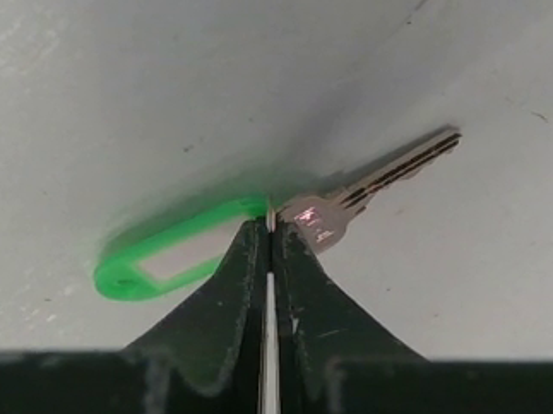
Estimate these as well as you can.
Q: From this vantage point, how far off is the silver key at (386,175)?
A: Looks like 157 millimeters.
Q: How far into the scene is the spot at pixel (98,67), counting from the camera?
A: 127 millimeters or so.
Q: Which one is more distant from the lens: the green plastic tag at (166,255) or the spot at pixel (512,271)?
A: I think the spot at pixel (512,271).
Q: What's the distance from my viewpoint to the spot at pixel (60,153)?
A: Depth: 139 millimeters.
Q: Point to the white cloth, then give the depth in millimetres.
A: This photo doesn't show any white cloth.
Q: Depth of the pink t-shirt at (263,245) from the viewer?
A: I can't tell, because I don't see any pink t-shirt.
